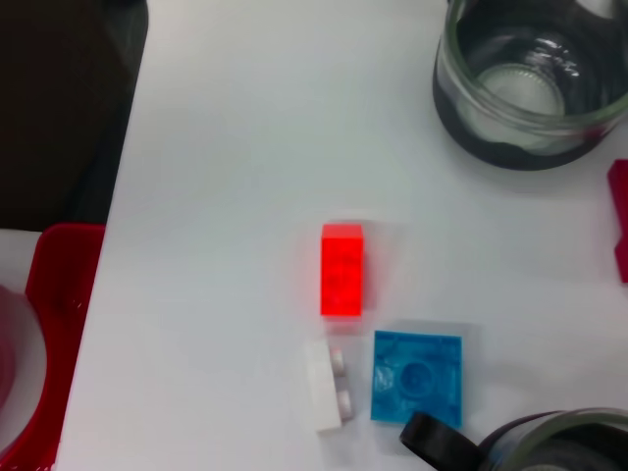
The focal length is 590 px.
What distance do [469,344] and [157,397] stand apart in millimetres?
121

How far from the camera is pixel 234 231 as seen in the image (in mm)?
247

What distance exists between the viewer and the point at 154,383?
0.23m

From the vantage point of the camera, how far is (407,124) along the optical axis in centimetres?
25.9

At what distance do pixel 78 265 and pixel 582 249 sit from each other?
2.063 feet

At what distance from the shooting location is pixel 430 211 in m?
0.25

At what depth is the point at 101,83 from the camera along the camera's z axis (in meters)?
1.01

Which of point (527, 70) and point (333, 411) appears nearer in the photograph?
point (333, 411)

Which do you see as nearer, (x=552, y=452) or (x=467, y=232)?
(x=552, y=452)

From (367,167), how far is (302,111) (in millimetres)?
39

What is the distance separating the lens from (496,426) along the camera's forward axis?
219 mm

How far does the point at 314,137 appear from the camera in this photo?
0.848 ft

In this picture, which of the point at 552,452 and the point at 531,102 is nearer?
the point at 552,452

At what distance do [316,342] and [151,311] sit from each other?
6.8cm

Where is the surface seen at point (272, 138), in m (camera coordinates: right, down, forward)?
(-0.021, -0.043, 0.259)

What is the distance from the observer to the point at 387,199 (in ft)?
0.82

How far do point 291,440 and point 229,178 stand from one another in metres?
0.11

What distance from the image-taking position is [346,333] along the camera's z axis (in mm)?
232

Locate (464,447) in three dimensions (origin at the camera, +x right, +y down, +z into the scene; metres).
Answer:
(0.047, 0.068, 0.193)

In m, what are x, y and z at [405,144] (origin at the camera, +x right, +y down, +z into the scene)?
(0.037, -0.040, 0.256)

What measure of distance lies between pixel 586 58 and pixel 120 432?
0.769 feet
